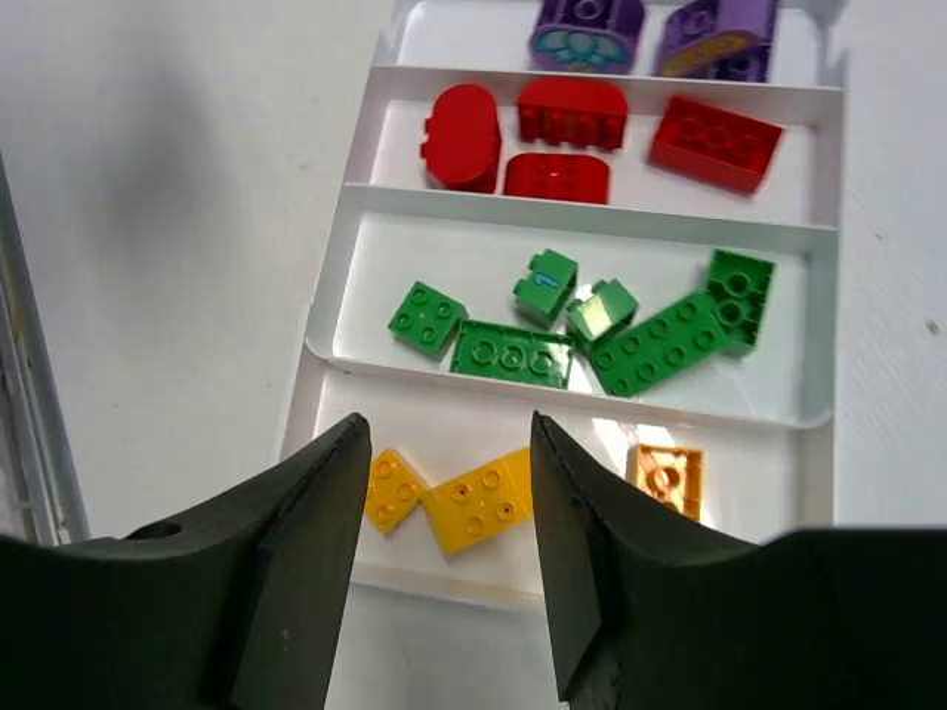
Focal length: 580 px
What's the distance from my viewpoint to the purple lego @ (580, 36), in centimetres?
about 32.2 centimetres
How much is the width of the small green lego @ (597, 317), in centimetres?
about 2.1 centimetres
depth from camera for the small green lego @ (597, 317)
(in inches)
about 11.5 inches
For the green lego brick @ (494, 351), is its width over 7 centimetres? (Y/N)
N
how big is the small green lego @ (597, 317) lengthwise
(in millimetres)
about 35 millimetres
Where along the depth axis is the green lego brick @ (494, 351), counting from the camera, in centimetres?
about 31.5 centimetres
